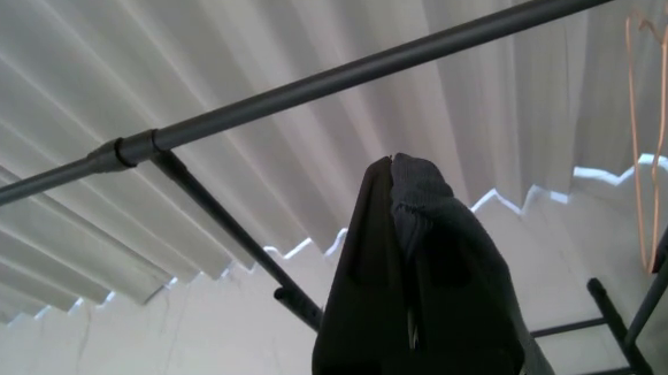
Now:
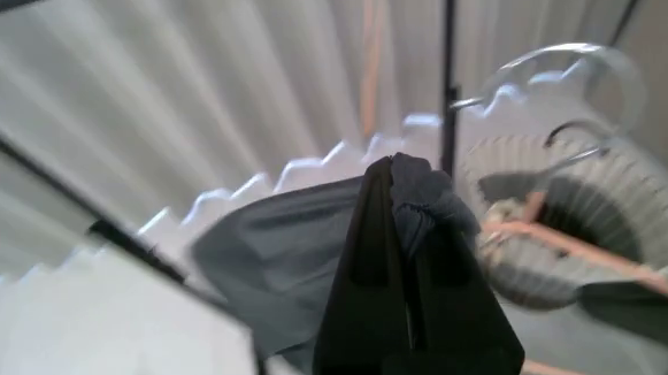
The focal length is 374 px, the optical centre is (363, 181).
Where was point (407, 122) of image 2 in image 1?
[575, 176]
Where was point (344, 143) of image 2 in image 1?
[497, 193]
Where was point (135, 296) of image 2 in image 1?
[278, 320]
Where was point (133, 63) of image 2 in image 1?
[310, 110]
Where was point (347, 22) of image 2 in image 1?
[529, 72]
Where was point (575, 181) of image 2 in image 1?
out of view
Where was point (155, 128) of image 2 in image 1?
[317, 167]
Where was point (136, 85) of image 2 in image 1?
[308, 129]
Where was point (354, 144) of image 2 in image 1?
[510, 196]
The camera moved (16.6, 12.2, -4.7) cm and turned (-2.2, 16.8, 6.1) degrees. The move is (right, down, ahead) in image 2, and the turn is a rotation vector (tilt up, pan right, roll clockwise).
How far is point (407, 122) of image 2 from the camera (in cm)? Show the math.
Match in image 1: (575, 176)
Lens distortion: small
Without the rotation = (575, 176) rotated by (2.2, -16.8, -6.1) degrees = (446, 148)
Shift in x = 446 - 407 = 39 px
Pixels from centre = 446 - 363 = 83 px
Depth = (focal length × move right - pixels from centre × move ahead) / shift = (374 × 16.6 - 83 × (-4.7)) / 39 = (6208.4 - (-390.1)) / 39 = 6598.5 / 39 = 169.2 cm
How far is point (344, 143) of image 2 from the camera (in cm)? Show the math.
Match in image 1: (497, 193)
Lens distortion: small
Without the rotation = (497, 193) rotated by (2.2, -16.8, -6.1) degrees = (382, 170)
Shift in x = 382 - 344 = 38 px
Pixels from centre = 382 - 363 = 19 px
Depth = (focal length × move right - pixels from centre × move ahead) / shift = (374 × 16.6 - 19 × (-4.7)) / 38 = (6208.4 - (-89.3)) / 38 = 6297.7 / 38 = 165.7 cm
